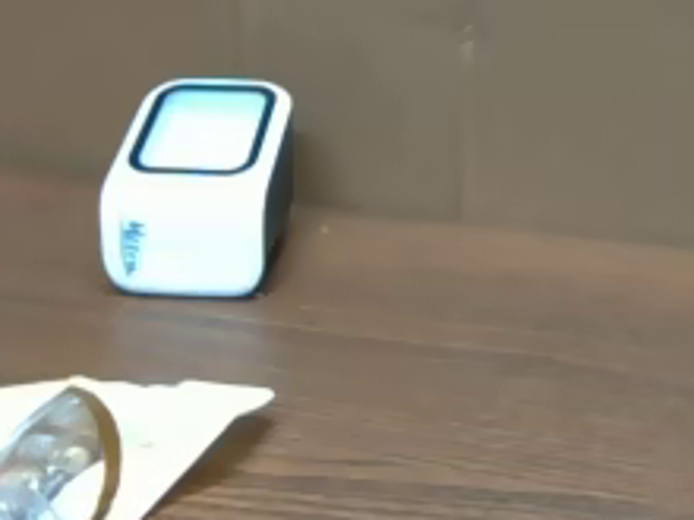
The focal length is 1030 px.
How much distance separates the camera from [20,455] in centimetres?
39.7

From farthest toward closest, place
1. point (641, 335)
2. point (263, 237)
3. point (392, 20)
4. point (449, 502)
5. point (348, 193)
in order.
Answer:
1. point (348, 193)
2. point (392, 20)
3. point (263, 237)
4. point (641, 335)
5. point (449, 502)

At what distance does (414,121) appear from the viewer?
25.45 inches

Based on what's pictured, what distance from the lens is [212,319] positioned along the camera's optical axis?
54.8 centimetres

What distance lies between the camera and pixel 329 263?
60.9 cm

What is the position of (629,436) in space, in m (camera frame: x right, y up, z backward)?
(0.125, -0.078, -0.441)

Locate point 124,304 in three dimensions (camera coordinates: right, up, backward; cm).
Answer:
(-11.9, -2.4, -57.0)

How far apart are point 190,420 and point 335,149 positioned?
0.280 m

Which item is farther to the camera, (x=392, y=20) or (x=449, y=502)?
(x=392, y=20)

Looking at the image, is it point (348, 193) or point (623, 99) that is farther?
point (348, 193)

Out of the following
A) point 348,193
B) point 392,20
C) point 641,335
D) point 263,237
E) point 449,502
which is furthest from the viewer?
point 348,193

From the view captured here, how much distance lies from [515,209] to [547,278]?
77 mm

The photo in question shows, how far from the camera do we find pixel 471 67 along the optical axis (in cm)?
61.9

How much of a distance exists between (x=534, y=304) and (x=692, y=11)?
0.616ft

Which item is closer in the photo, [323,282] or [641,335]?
[641,335]

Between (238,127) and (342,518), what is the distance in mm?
268

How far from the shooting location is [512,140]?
0.629m

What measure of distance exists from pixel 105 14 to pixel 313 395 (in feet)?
1.126

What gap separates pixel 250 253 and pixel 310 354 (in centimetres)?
7.4

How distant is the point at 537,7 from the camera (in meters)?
0.589

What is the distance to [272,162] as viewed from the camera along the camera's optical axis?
1.860ft

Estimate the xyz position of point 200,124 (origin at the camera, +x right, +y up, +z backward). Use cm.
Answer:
(-8.2, 7.8, -59.7)

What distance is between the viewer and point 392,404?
0.469 metres
